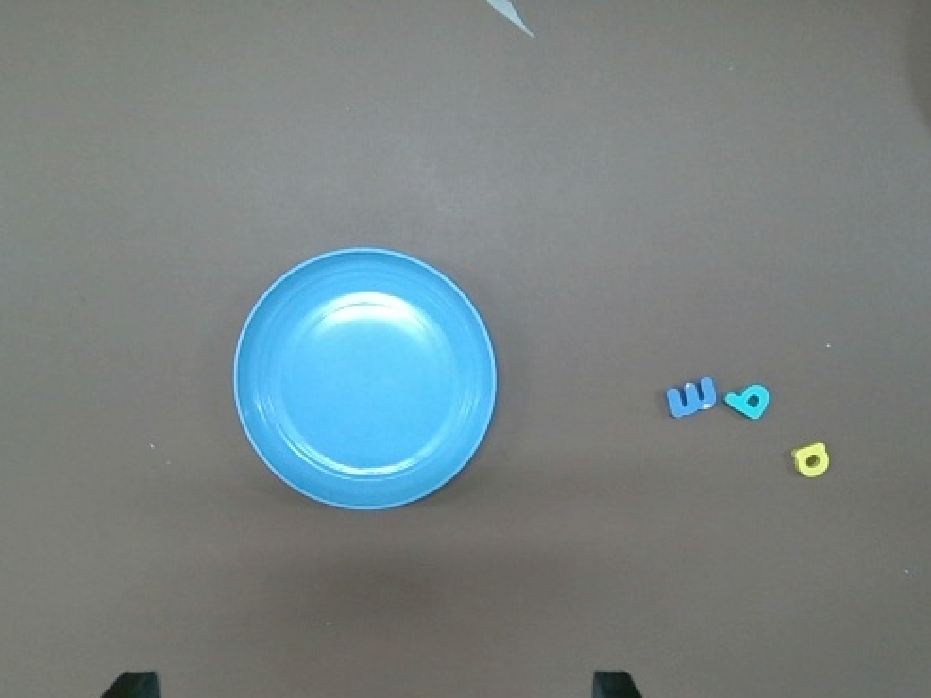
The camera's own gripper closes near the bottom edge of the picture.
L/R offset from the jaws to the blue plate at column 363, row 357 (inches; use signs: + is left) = 1.5
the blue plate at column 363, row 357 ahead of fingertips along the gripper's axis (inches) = 16.0
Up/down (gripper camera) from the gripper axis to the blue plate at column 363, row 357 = up
